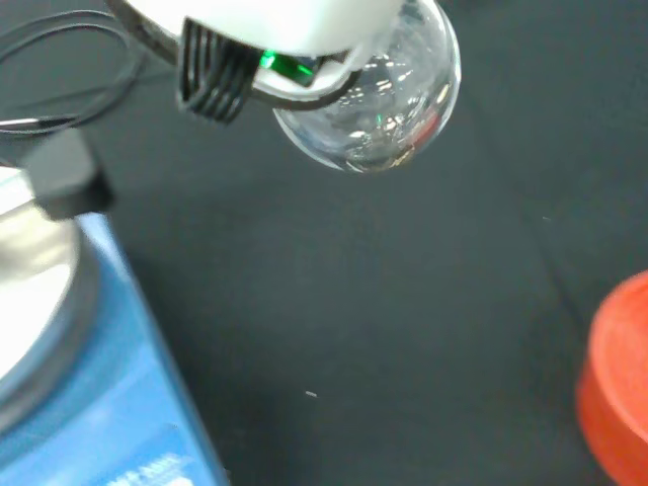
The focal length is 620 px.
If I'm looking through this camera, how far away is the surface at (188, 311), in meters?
about 0.353 m
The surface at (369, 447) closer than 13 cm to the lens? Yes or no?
no
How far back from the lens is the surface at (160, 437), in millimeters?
about 250 mm
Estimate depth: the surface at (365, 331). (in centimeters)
about 33.1 cm
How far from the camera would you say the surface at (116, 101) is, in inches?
about 18.7 in
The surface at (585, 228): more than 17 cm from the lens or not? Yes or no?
yes
